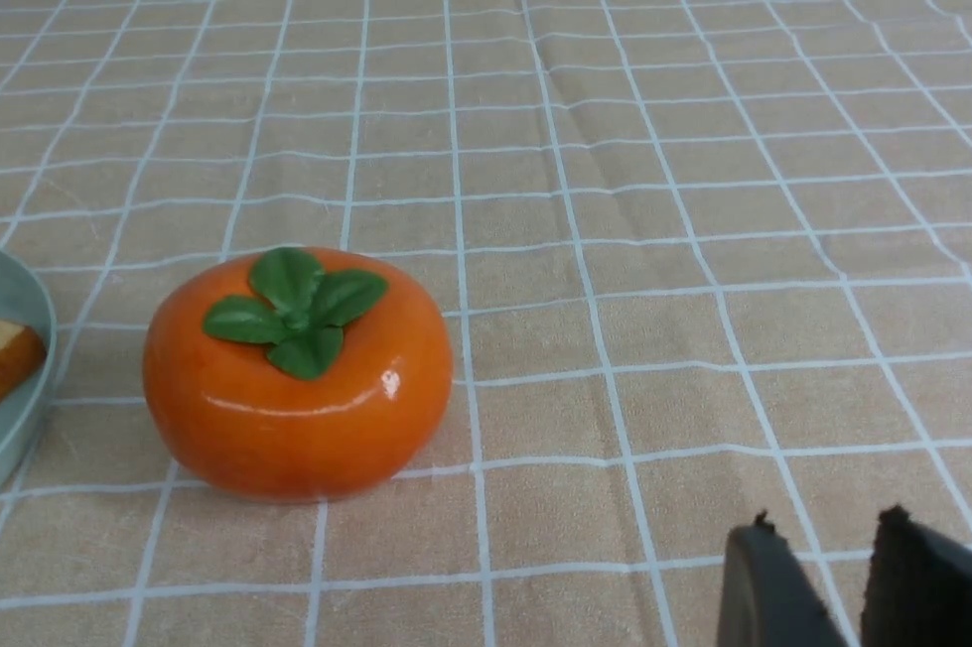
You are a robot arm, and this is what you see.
width of the persimmon (mm): 87
range to the persimmon (mm): 243
